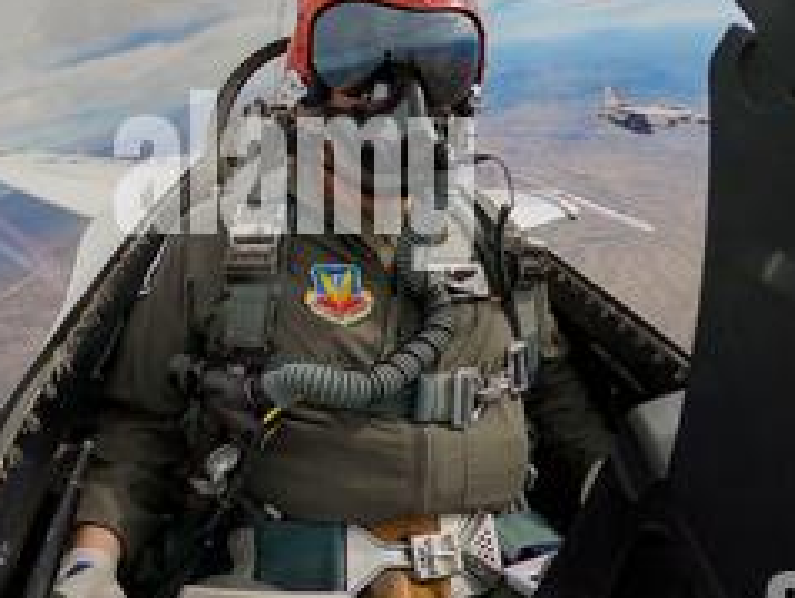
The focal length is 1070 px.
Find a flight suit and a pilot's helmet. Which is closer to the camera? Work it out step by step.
Flight suit: pixel (325, 435), depth ≈ 133.2 cm
Pilot's helmet: pixel (389, 25), depth ≈ 146.7 cm
Depths: 133.2 < 146.7
Closer to the camera: flight suit
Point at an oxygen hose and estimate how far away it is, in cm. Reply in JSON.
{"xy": [412, 285], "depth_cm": 141.6}
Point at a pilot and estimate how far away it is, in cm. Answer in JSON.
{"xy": [339, 362], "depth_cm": 136.6}
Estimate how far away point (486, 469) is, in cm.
135.1
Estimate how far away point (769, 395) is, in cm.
69.5
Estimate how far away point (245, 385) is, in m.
1.34
